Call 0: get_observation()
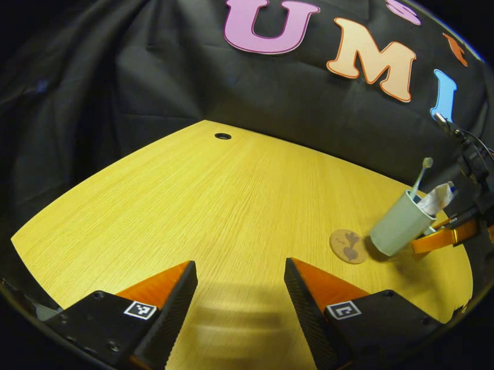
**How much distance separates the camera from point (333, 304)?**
Its depth is about 7.7 centimetres.

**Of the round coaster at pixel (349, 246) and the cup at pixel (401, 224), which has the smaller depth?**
Pretty sure it's the cup.

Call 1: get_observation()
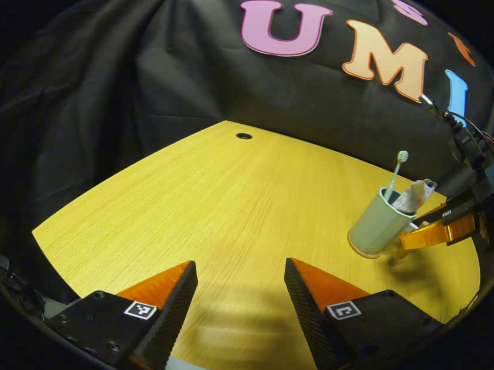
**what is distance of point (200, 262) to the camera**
It's roughly 21.7 centimetres from the lens.

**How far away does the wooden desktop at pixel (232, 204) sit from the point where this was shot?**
Estimated at 32.4 centimetres.

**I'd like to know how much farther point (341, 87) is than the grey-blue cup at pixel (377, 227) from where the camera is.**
Point (341, 87) is 26.2 centimetres farther back.

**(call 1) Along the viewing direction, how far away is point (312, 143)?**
I'd estimate 65.6 centimetres.

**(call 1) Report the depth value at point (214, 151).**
That's 48.1 centimetres.

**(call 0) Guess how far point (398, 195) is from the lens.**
49.3 centimetres, roughly.

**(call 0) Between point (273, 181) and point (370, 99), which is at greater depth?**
It would be point (370, 99).

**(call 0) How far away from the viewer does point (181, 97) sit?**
56.6 centimetres.

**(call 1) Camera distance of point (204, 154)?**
The depth is 45.7 centimetres.

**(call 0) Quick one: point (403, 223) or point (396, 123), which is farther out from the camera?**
Point (396, 123) is further away.

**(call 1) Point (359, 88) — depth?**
It's 47.0 centimetres away.

